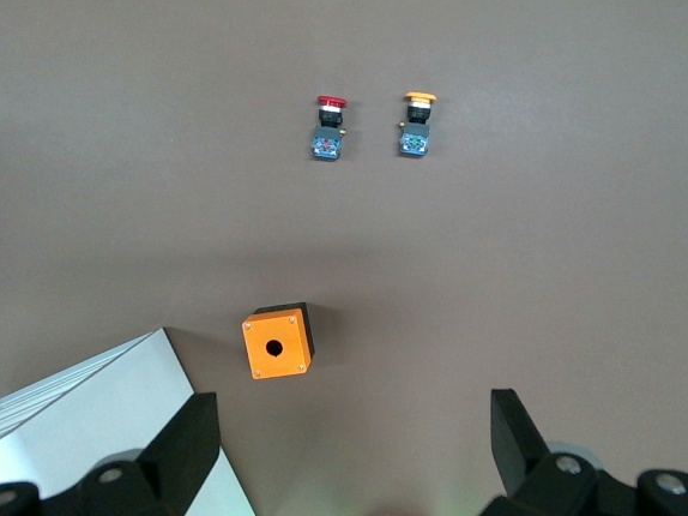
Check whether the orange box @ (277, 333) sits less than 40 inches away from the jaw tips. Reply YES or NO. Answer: YES
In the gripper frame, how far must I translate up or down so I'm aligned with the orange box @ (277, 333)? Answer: down 4.7 inches
